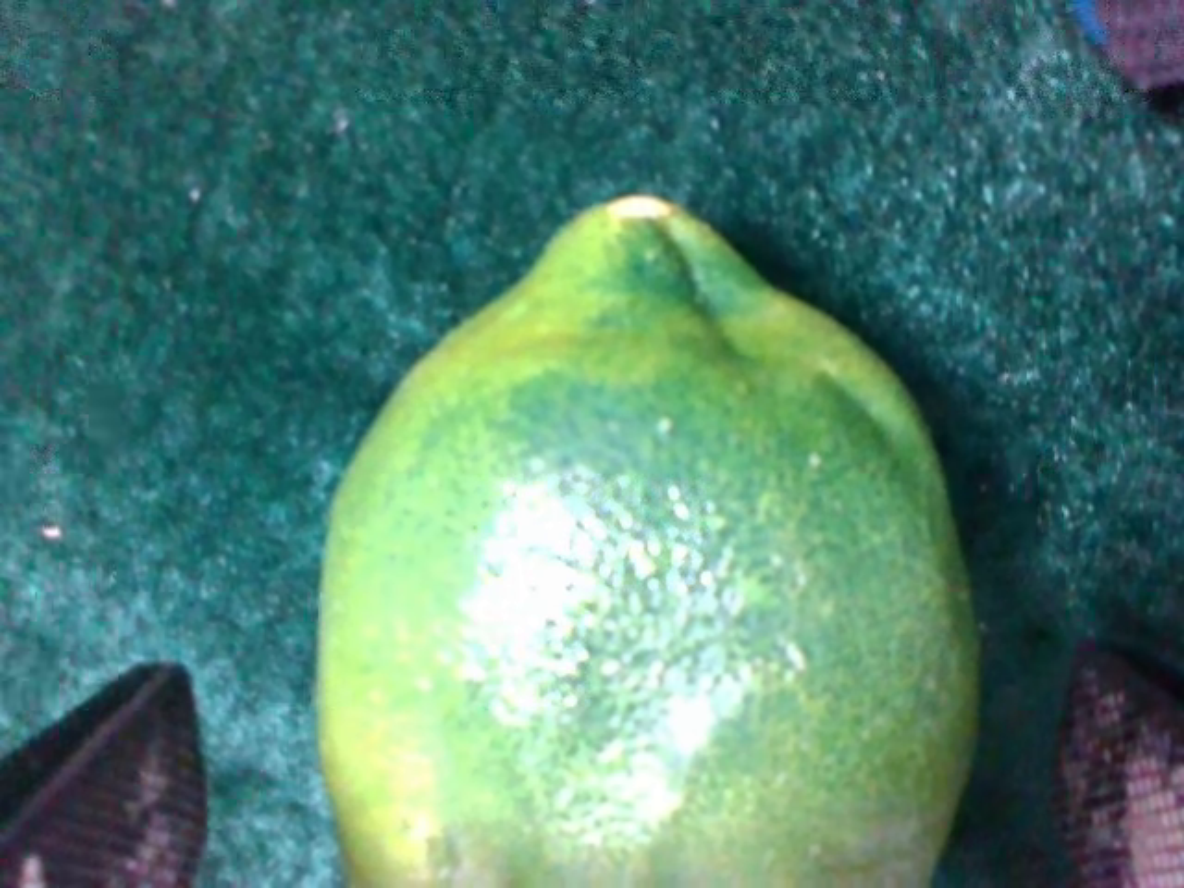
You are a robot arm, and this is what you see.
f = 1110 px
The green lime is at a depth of 8.0 cm.
